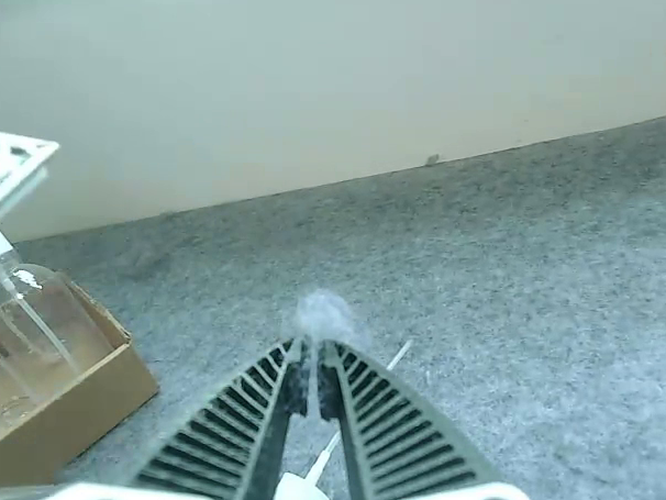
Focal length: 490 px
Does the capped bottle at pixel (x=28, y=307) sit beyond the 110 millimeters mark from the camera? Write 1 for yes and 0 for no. 1
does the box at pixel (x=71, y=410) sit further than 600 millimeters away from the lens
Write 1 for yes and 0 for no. 0
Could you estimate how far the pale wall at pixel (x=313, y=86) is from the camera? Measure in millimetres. 423 millimeters.
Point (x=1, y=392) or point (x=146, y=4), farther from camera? Point (x=146, y=4).
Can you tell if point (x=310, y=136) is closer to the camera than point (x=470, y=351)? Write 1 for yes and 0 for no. 0
